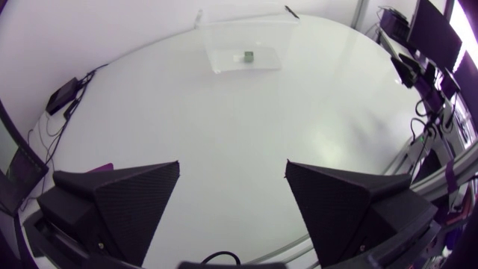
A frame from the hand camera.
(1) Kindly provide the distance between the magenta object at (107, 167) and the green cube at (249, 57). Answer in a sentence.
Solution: The green cube at (249, 57) lies at a distance from the magenta object at (107, 167) of about 51.5 cm.
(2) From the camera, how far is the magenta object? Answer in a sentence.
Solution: From the viewpoint of this photo, the magenta object is 35.5 cm away.
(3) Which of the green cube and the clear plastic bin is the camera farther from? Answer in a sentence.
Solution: Ranking the green cube and the clear plastic bin by depth, the farther comes out as the green cube.
